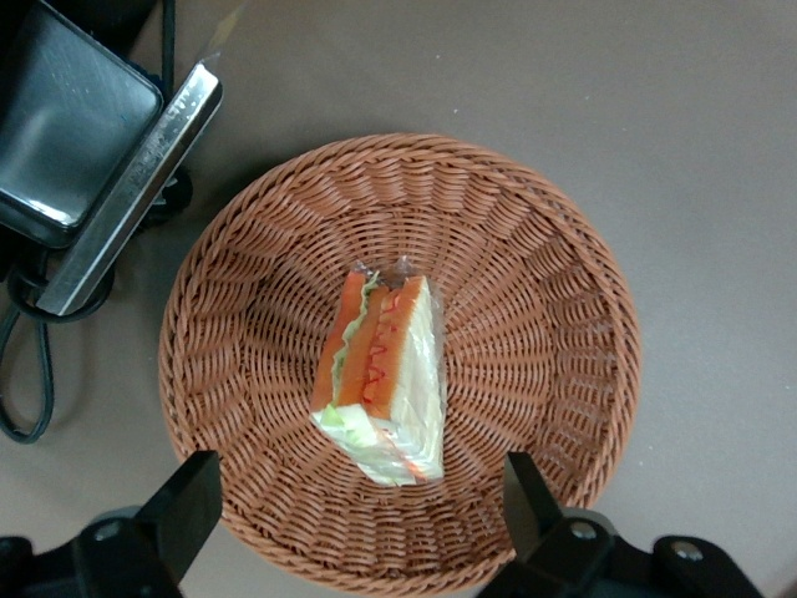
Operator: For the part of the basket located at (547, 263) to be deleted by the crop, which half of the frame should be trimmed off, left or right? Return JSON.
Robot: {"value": "right"}
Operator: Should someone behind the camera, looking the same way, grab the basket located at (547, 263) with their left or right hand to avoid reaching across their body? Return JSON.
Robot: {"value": "right"}
